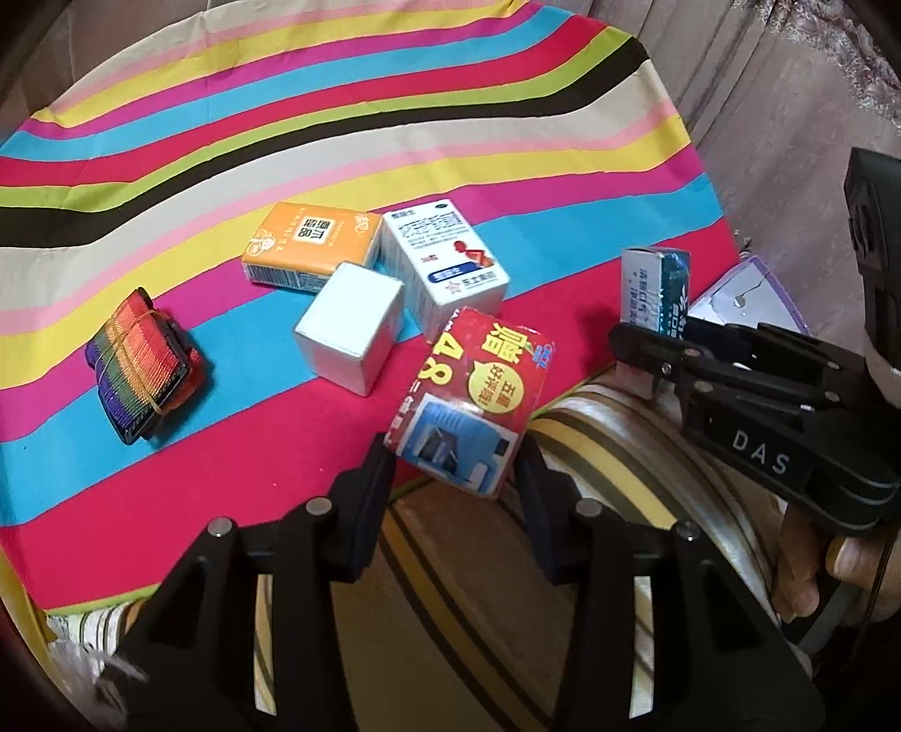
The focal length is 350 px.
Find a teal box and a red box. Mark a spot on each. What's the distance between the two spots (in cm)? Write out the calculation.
Teal box: at (652, 286), depth ≈ 13.2 cm
Red box: at (473, 397), depth ≈ 10.9 cm
Difference in the image plane ≈ 9.1 cm
Depth difference = 13.2 − 10.9 = 2.3 cm
Total distance = √(difference in the image plane² + depth difference²) = √(9.1² + 2.3²) = 9.4 cm
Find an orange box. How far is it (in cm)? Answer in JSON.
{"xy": [309, 245], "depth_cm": 17.0}
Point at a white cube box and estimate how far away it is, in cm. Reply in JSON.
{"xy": [352, 330], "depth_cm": 13.8}
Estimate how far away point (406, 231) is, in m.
0.170
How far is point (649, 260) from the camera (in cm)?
13.0
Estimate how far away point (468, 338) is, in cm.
11.8
